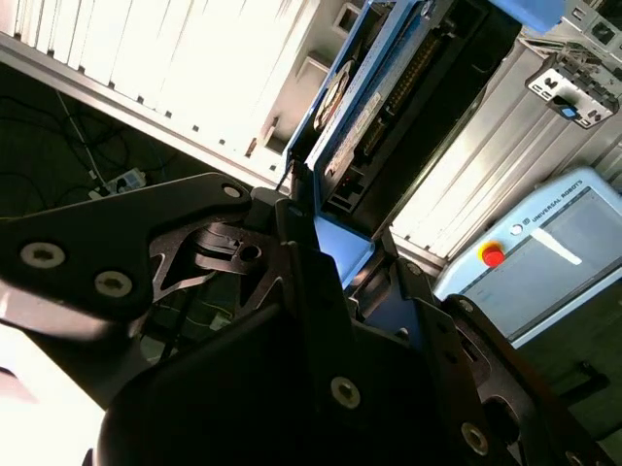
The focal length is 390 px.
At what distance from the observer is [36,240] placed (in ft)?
0.219

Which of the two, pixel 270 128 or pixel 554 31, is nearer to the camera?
pixel 554 31

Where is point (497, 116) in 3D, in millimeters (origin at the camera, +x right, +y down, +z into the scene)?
(253, -156, 515)

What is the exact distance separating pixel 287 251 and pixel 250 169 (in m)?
0.481

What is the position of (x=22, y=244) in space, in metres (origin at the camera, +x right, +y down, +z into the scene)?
(-0.049, 0.002, 0.065)

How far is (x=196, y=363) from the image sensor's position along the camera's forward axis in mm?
64

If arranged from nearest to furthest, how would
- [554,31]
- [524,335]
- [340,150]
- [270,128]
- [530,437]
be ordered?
[530,437], [340,150], [554,31], [270,128], [524,335]

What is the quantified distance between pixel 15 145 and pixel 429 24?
171.5cm

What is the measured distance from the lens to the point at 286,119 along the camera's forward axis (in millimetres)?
515

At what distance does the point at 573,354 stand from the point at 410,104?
7.354 ft

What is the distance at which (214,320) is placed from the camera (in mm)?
1777

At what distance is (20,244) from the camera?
65 mm

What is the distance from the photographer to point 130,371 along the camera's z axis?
6.5 cm

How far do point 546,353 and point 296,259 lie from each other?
2195mm

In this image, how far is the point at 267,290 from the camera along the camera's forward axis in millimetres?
98

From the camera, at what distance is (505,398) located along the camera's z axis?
10.0 cm

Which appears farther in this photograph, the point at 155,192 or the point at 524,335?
the point at 524,335

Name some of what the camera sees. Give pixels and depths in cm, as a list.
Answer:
- disk [384,107]: 12.0 cm
